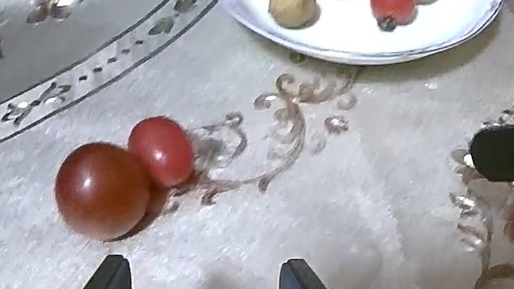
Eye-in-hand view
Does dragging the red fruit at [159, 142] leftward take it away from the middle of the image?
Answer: Yes.
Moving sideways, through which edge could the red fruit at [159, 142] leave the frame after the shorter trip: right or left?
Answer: Left.
